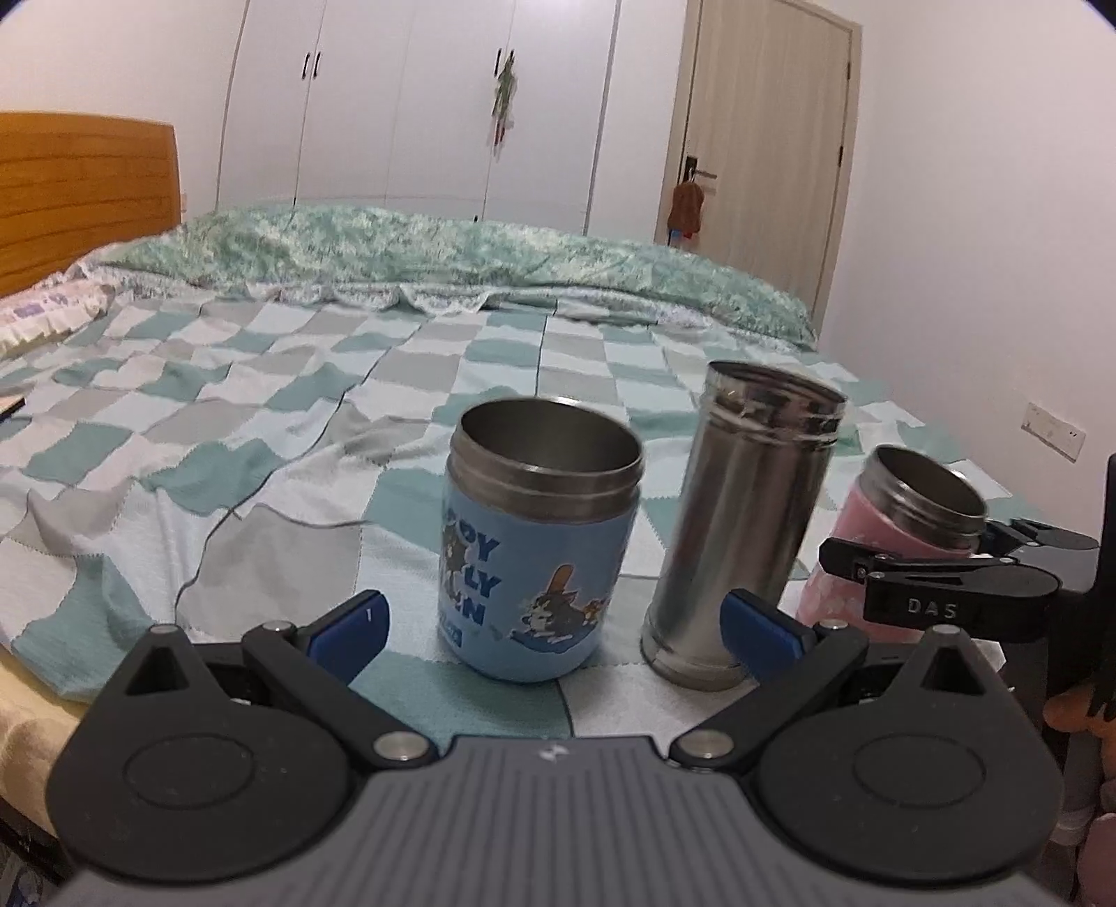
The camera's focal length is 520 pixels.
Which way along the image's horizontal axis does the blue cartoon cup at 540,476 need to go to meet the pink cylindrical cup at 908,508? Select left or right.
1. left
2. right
2
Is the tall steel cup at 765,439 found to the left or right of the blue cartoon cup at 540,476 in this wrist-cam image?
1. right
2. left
1
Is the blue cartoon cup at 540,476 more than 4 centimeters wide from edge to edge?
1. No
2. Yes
2
